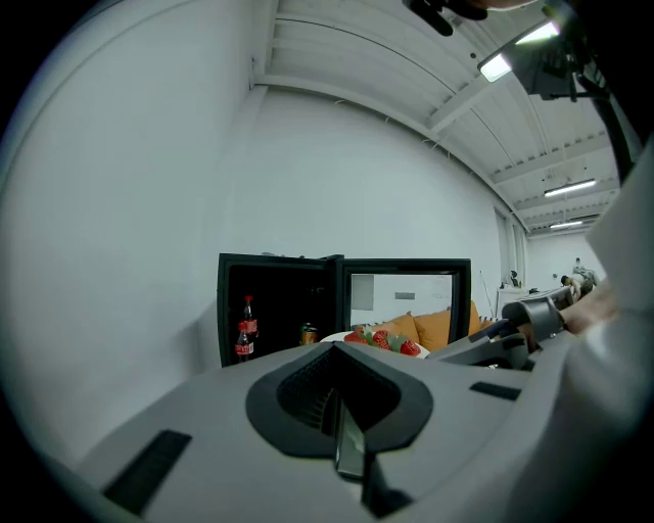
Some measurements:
Operator: distance camera point (328, 157)
I need it in meters.
Robot: 1.1m from the camera.
Operator: Tell me how far into the scene point (371, 218) sits, measured from the camera. I need it in meters.
Robot: Approximately 1.1m.
Operator: Which object has the greater depth, point (321, 200) or point (462, 234)?
Robot: Point (462, 234) lies farther out.
